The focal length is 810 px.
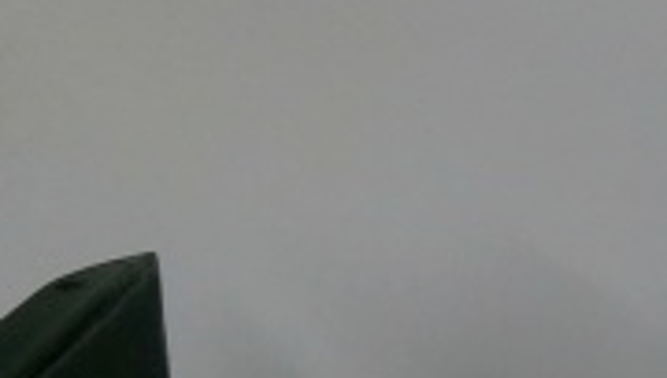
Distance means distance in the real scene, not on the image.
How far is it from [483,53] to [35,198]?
11.7cm

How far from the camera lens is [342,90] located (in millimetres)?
212

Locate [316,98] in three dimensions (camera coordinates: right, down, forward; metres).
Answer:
(-0.004, -0.023, 0.212)

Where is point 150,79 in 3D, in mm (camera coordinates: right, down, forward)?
(-48, -28, 224)

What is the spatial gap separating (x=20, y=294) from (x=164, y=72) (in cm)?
7.5

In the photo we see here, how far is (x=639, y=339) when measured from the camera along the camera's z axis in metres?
0.15

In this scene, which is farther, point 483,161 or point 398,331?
point 483,161

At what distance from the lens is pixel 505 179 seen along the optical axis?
184 millimetres

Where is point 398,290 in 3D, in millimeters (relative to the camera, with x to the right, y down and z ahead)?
(14, 21, 166)

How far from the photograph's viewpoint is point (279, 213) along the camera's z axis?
0.18 metres

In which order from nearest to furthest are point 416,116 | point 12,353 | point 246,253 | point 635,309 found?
1. point 12,353
2. point 635,309
3. point 246,253
4. point 416,116

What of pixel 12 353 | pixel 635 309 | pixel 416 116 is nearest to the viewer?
pixel 12 353

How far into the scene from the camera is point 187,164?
20.0 cm

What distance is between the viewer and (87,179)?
20.0cm

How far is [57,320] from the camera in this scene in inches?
3.08

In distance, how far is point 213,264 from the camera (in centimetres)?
17.7

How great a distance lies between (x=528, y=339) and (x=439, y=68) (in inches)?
3.40

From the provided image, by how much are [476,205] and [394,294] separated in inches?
1.19

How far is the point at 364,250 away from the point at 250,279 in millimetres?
25

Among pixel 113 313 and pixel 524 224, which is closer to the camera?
pixel 113 313

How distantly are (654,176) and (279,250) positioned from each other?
0.285ft

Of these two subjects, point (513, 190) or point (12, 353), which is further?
point (513, 190)

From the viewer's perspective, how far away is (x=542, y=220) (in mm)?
174
